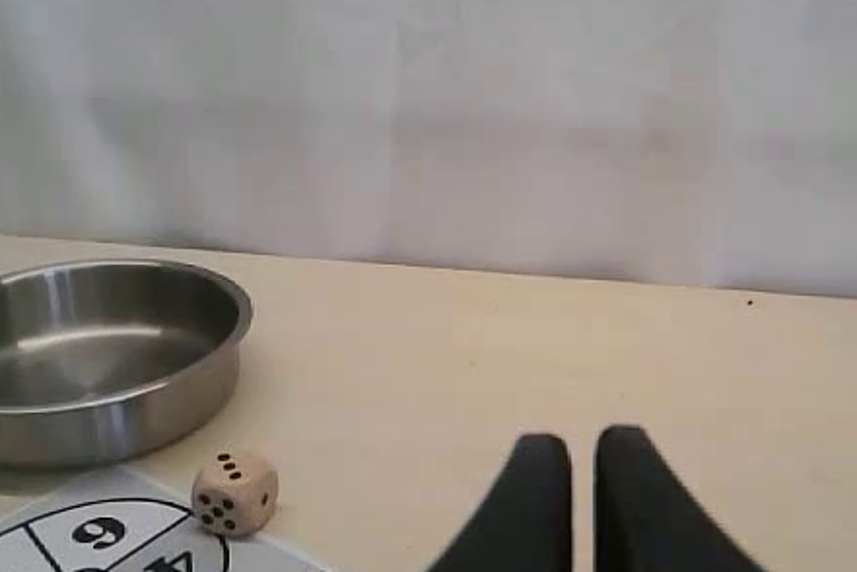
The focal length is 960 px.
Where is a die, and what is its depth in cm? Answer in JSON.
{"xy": [238, 481], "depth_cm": 43.2}
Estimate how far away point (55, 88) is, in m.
0.698
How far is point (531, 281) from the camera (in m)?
0.720
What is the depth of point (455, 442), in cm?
51.9
